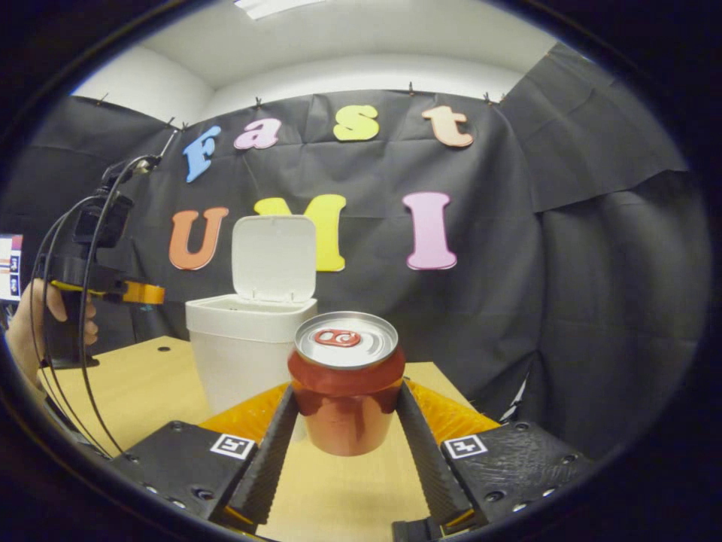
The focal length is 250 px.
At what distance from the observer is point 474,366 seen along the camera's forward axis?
0.743 meters

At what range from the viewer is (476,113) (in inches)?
29.58

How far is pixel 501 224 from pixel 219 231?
42.24 inches

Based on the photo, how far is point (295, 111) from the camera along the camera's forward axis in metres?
0.894

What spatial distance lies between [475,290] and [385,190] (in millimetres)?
512

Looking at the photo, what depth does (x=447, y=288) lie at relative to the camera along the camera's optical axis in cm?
77.2

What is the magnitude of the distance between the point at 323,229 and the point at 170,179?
93.6 cm

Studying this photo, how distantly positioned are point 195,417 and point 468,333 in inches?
33.80

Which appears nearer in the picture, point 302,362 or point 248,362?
point 302,362

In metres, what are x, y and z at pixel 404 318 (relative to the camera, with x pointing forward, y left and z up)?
(0.788, -0.146, -0.178)

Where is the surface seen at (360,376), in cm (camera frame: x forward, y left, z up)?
(10.1, 0.0, -5.5)

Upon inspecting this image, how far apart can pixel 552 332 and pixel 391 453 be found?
2.202 feet

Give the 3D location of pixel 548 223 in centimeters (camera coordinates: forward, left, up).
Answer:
(62.1, -64.5, 19.2)

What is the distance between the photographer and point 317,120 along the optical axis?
0.878 meters

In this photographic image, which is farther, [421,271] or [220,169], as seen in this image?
[220,169]

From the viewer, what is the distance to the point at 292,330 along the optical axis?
320 millimetres

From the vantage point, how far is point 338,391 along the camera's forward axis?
0.097m

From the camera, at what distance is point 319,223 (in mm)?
831

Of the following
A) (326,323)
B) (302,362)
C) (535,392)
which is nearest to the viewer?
(302,362)

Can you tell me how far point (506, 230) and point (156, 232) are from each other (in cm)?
150.4

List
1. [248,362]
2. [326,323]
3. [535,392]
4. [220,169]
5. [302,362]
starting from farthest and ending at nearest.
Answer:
1. [220,169]
2. [535,392]
3. [248,362]
4. [326,323]
5. [302,362]

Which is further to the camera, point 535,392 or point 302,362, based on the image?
point 535,392

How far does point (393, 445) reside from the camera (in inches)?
13.58
